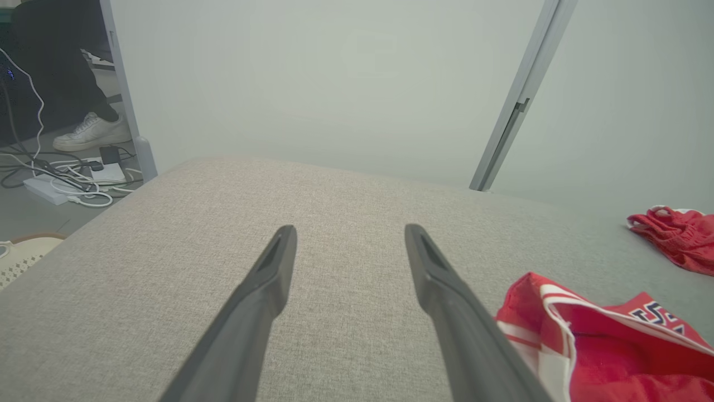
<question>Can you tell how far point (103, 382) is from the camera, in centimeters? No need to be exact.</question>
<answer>About 17 centimeters.</answer>
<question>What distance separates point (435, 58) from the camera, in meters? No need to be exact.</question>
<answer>About 0.63 meters.</answer>
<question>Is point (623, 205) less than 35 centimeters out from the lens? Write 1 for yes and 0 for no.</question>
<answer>0</answer>
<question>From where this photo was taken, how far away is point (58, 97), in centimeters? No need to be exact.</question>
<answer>About 95 centimeters.</answer>
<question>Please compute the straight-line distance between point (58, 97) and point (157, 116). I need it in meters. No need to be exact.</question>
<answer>About 0.61 meters.</answer>
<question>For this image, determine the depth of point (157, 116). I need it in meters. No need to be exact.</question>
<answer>About 0.73 meters.</answer>
